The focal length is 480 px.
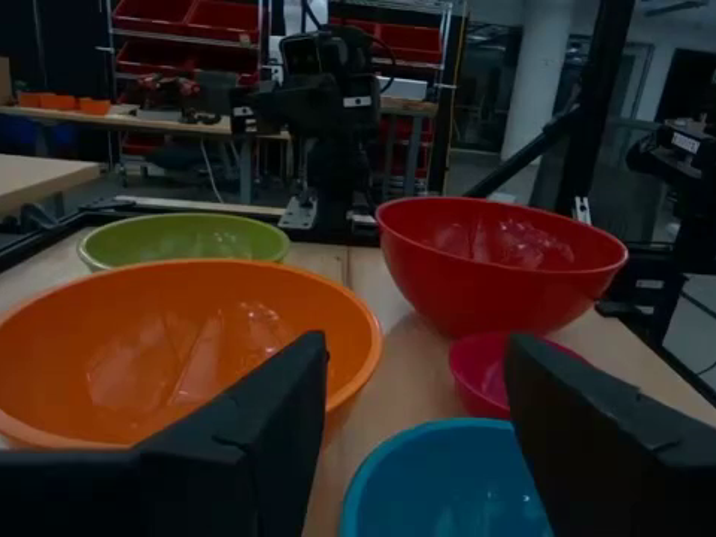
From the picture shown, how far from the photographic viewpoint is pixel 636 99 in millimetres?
4612

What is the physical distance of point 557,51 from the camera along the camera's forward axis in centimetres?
454.2

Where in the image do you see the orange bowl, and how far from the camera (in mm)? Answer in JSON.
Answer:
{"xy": [170, 352], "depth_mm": 372}

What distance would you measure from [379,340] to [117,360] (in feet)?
0.632

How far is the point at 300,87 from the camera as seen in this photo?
527 mm

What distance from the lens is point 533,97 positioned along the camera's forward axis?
15.370 ft

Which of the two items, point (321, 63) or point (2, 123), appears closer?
point (321, 63)

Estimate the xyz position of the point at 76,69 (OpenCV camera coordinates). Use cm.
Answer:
(-197.3, -140.2, 348.3)

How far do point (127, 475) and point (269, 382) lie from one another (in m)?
0.043

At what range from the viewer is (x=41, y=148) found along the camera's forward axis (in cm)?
302.2

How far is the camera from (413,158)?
3.297m

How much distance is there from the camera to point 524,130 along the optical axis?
187.52 inches

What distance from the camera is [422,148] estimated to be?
11.724 ft

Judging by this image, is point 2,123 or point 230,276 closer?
point 230,276

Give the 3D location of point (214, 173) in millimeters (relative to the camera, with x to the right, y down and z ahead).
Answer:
(-1022, -676, 3503)

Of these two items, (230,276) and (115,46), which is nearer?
(230,276)

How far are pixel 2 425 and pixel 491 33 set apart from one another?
5149 mm

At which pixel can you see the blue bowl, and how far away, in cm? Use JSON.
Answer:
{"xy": [446, 487], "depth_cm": 26.7}

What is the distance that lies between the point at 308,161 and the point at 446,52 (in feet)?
10.903
